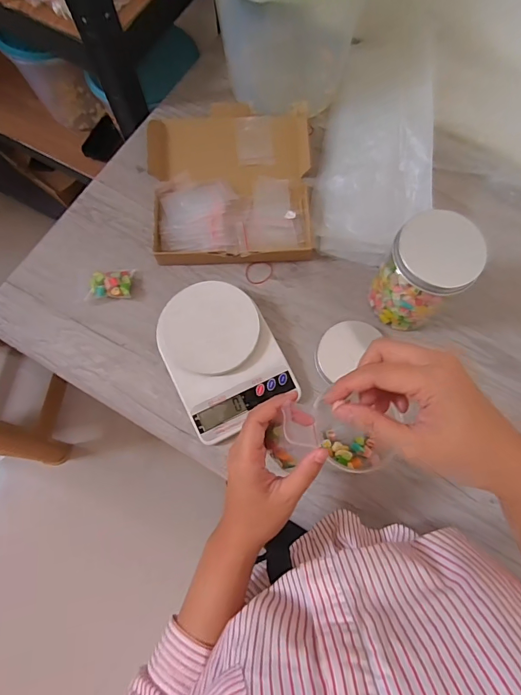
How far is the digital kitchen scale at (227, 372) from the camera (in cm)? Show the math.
Edge pixels: (176, 293), (242, 426)
Actual size ≈ 17.6 cm
Apparent size = √((242 - 176)² + (426 - 293)²) = 148 px
Focal length ≈ 400 px
Distance from the camera = focal length · actual size / apparent size = 400 · 17.6 / 148 = 47.6 cm
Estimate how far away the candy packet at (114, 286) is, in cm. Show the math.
Edge pixels: (89, 284), (133, 284)
Actual size ≈ 5.6 cm
Apparent size = 133 - 89 = 44 px
Distance from the camera = focal length · actual size / apparent size = 400 · 5.6 / 44 = 50.9 cm
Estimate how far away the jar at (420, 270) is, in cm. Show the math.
Edge pixels: (371, 309), (475, 224)
Actual size ≈ 14.9 cm
Apparent size = √((475 - 371)² + (309 - 224)²) = 134 px
Distance from the camera = focal length · actual size / apparent size = 400 · 14.9 / 134 = 44.5 cm
